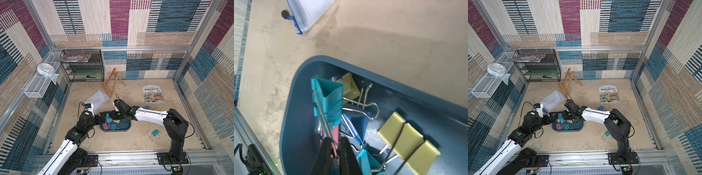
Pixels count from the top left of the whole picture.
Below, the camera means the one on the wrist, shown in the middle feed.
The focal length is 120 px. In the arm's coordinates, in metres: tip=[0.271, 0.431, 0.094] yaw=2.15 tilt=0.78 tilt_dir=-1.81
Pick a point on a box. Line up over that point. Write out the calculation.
Box: pixel (446, 103)
Going straight down, the gripper lands at: (370, 121)
Gap right in the picture: about 0.067 m
Gap up in the picture: about 0.034 m
Picture right, in the arm's axes = (cos(yaw), sin(yaw)) = (cos(2.15), sin(2.15)) = (-0.547, 0.837)
Picture up, in the arm's axes = (-sin(yaw), cos(yaw)) = (-0.837, -0.547)
Move = gap right * picture right + gap up * picture up = 0.067 * (-0.547, 0.837) + 0.034 * (-0.837, -0.547) = (-0.065, 0.037) m
Target = tip + move = (0.271, 0.431) + (-0.065, 0.037) = (0.206, 0.468) m
Length of the move = sqrt((-0.065)^2 + 0.037^2) = 0.075 m
Lined up already (within 0.02 m)? 0.075 >= 0.02, so no
